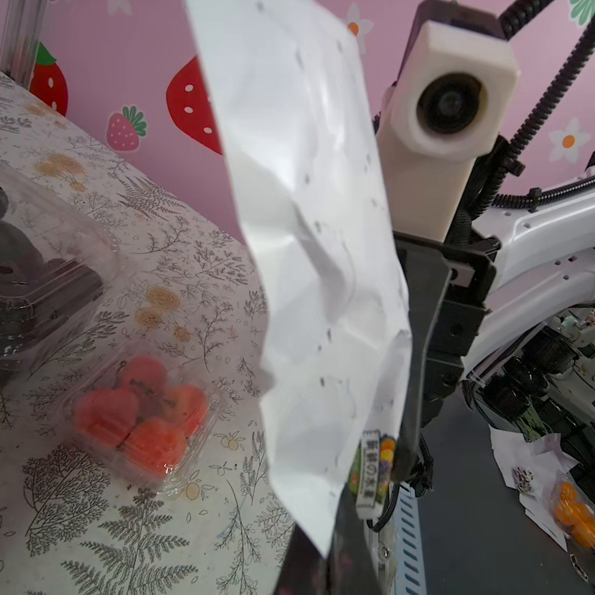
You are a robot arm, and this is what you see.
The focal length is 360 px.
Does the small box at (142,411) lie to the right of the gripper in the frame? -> No.
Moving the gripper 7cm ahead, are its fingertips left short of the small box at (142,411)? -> Yes.
